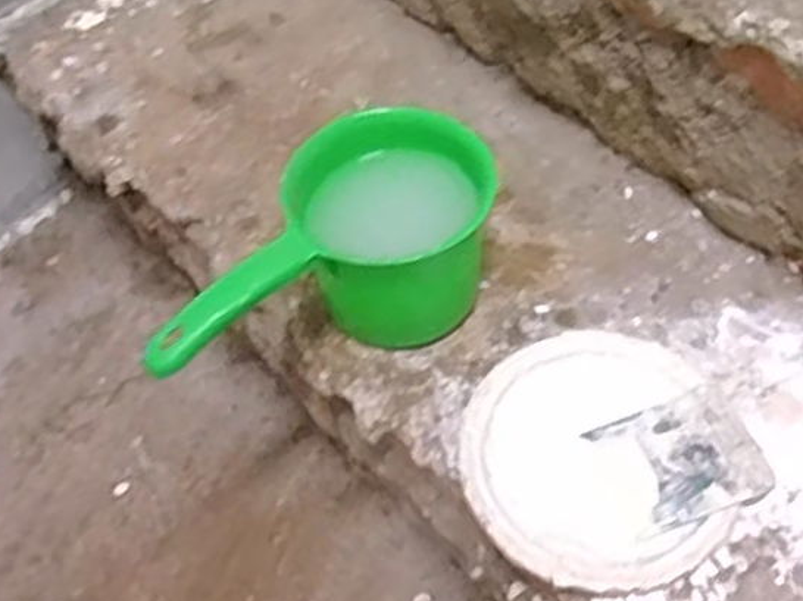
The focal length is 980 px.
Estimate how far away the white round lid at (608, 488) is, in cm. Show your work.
Edges: (470, 508), (734, 510)
Real size ≈ 16.9 cm
Size in the image = √((734 - 470)² + (510 - 508)²) = 264 px
Distance = focal length × real size / size in the image = 980 × 16.9 / 264 = 62.7 cm
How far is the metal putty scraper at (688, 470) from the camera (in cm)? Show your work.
Edges: (581, 435), (773, 487)
Real size ≈ 12.5 cm
Size in the image = √((773 - 581)² + (487 - 435)²) = 199 px
Distance = focal length × real size / size in the image = 980 × 12.5 / 199 = 61.6 cm
